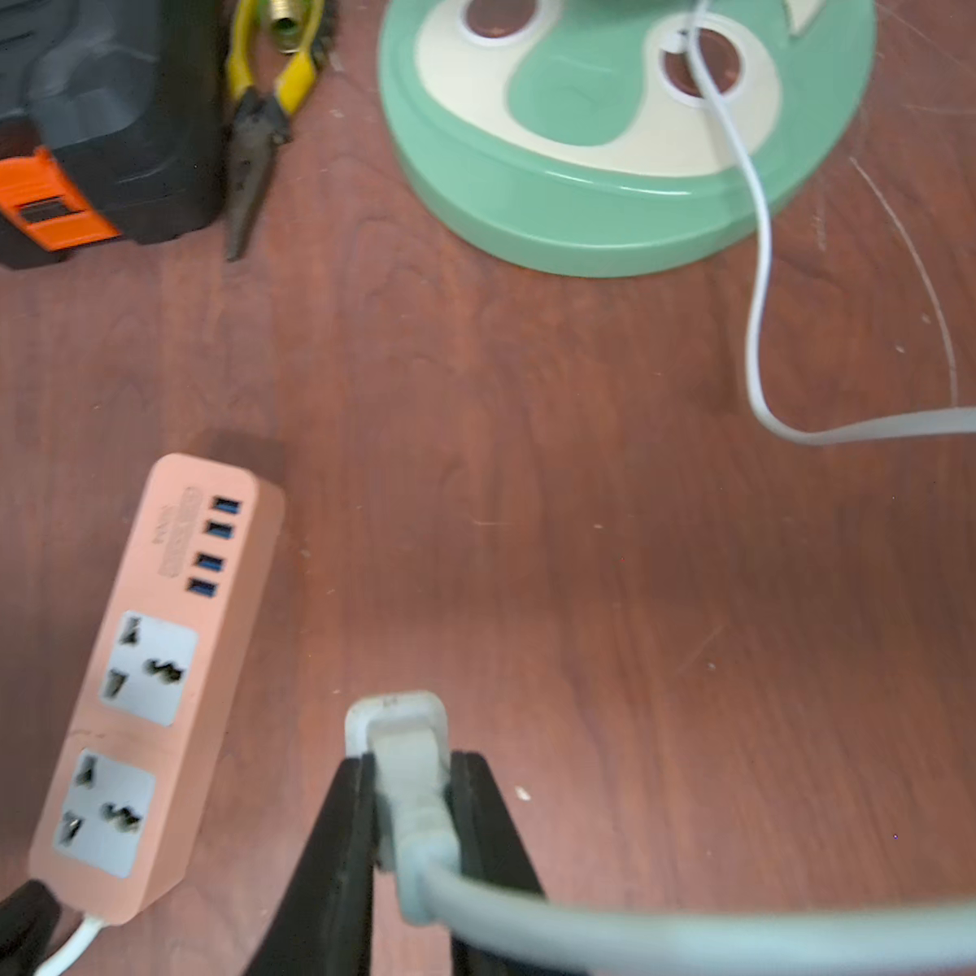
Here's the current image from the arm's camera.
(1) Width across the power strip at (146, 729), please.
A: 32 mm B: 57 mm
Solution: B
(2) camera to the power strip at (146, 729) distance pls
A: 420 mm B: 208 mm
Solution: B
